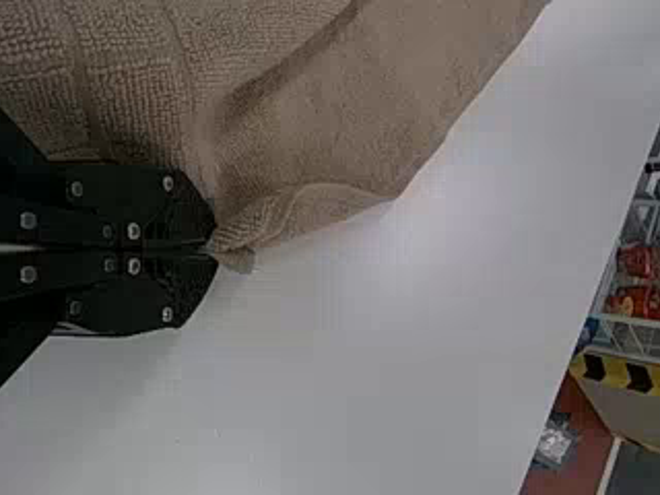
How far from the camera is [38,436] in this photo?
189mm

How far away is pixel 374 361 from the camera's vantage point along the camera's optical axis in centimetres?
28.7

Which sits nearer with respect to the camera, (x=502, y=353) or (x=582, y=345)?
(x=502, y=353)

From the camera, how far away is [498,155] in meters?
0.354

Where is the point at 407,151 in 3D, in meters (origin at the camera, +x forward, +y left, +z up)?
(0.296, -0.052, 0.064)

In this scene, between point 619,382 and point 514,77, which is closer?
point 514,77

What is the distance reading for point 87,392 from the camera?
7.81 inches

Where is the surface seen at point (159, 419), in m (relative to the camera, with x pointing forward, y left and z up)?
(0.215, 0.079, -0.081)

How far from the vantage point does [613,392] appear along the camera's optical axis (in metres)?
2.005

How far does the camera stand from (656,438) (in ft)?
6.935

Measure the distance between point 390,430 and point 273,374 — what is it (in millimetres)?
101

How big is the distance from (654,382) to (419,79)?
2102mm

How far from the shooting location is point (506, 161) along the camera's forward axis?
0.362 meters

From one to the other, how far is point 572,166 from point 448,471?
304 millimetres

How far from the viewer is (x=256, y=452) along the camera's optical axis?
0.795 feet

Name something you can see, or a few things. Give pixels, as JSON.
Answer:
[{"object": "towel", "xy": [331, 124]}]

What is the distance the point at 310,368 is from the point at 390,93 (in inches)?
7.07

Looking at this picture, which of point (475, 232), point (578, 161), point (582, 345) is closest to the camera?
point (475, 232)
